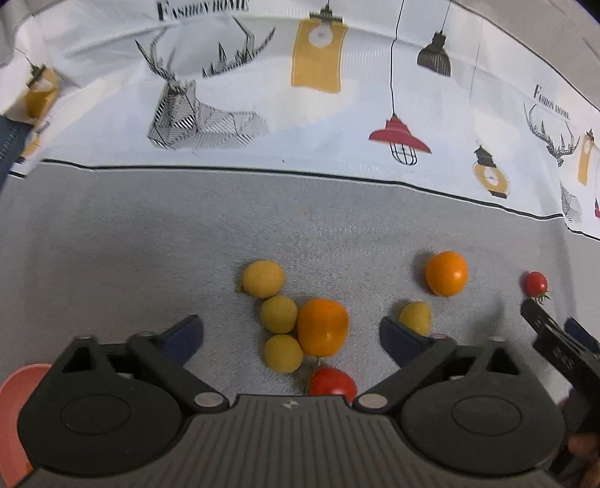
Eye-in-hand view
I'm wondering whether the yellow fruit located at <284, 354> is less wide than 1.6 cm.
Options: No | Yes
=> No
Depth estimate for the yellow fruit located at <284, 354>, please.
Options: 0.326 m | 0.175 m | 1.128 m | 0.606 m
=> 0.175 m
